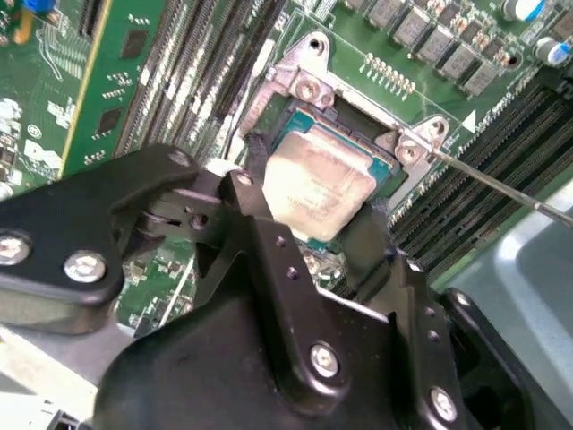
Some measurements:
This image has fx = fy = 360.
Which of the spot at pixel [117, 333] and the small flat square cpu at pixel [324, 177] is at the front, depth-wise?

The spot at pixel [117, 333] is nearer the lens.

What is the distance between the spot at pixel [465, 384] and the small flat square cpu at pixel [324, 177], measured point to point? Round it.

Just about 0.08 metres.

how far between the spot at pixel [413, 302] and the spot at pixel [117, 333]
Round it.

Estimated: 0.07 metres.

